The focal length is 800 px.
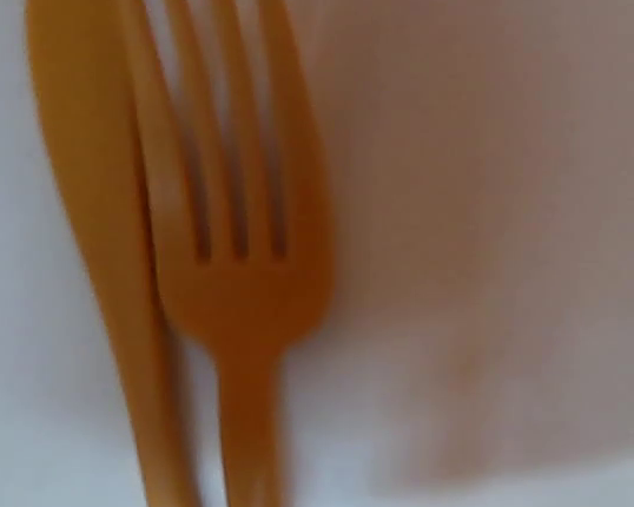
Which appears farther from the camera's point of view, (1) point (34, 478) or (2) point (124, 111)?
(1) point (34, 478)

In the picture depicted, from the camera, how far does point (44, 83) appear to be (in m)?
0.095

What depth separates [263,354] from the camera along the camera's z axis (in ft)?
0.332

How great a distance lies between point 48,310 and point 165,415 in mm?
22

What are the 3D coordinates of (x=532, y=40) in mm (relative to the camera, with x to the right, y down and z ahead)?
(27, -26, 94)

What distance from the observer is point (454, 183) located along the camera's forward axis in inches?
3.90

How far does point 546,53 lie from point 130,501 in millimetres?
87

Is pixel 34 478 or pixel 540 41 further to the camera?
pixel 34 478

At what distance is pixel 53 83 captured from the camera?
0.095 m

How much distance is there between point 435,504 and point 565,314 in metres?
0.033

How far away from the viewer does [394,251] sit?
102 mm

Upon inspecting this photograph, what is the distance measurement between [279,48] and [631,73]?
1.77 inches

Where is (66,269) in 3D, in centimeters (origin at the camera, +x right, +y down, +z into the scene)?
(-3.4, 0.2, 10.6)

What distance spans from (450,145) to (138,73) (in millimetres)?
40

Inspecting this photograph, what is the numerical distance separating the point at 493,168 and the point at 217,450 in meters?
0.054

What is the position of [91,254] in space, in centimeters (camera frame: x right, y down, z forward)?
(-2.9, 0.0, 9.9)

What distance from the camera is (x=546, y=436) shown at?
10.7cm

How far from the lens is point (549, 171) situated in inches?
3.85

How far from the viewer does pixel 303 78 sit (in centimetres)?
9.5

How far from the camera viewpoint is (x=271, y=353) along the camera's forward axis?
10.1 centimetres
